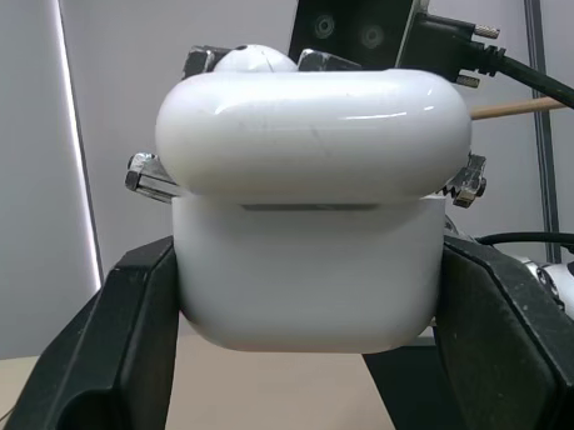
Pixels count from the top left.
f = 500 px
| farther from lens, the white case @ (307, 219) or the point at (83, 355) | The white case @ (307, 219) |
| the point at (450, 336) distance from lens | 9 cm |
| depth to the point at (160, 383) | 8 cm |
